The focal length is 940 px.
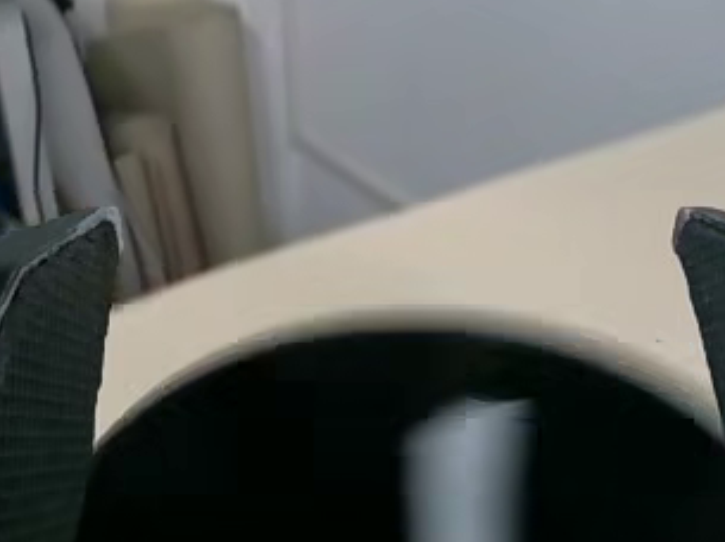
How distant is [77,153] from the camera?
3.752 ft

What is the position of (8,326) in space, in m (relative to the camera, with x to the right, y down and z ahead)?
(-0.028, 0.004, 0.073)

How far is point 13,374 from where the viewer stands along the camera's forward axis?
0.238ft

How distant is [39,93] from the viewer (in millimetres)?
1006

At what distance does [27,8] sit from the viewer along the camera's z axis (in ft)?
3.23

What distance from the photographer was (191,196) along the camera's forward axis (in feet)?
4.35

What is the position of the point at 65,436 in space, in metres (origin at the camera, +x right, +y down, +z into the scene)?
(-0.027, 0.015, 0.086)

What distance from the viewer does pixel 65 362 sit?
8.6 centimetres

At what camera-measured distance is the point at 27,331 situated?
3.02 inches

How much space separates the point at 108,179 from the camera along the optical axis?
1.20 meters

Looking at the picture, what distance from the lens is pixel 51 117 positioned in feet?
3.53
